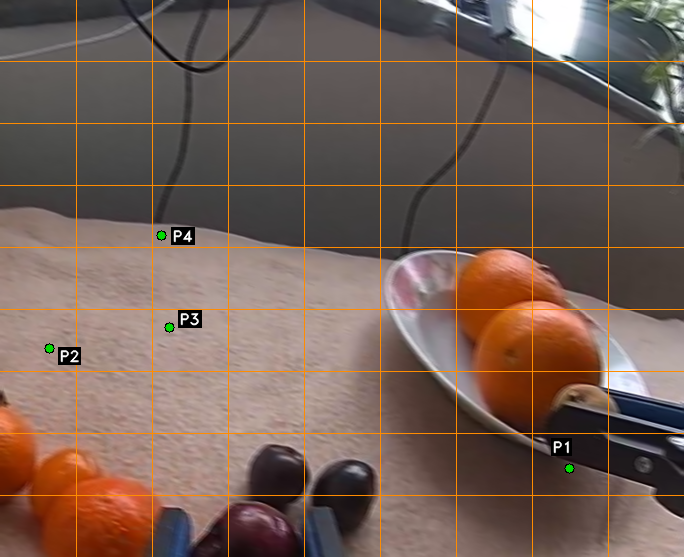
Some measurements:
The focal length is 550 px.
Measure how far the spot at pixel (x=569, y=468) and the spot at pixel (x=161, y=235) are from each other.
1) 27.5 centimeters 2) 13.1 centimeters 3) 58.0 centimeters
1
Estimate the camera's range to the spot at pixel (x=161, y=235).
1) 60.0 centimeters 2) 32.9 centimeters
2
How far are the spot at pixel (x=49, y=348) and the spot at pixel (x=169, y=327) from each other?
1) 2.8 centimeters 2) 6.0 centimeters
2
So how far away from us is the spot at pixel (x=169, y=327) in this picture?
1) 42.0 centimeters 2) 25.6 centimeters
2
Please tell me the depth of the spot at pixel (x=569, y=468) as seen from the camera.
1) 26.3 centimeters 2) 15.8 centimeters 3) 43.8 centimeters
1
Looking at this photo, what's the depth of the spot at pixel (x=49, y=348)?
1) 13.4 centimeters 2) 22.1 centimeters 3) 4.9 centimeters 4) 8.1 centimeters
2
